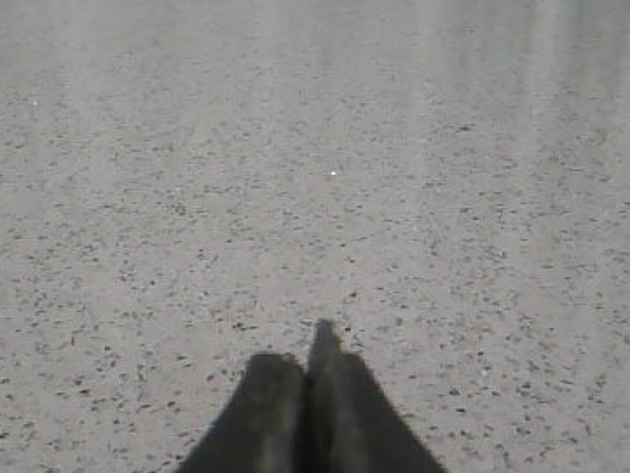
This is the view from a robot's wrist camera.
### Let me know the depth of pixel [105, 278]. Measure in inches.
Approx. 11.0 in.

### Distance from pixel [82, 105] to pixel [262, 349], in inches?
Approx. 8.8 in.

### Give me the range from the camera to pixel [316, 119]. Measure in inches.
Approx. 16.4 in.

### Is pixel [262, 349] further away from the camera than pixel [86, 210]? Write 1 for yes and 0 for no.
0

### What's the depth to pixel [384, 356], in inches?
Approx. 9.7 in.

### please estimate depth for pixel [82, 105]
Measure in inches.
Approx. 16.7 in.

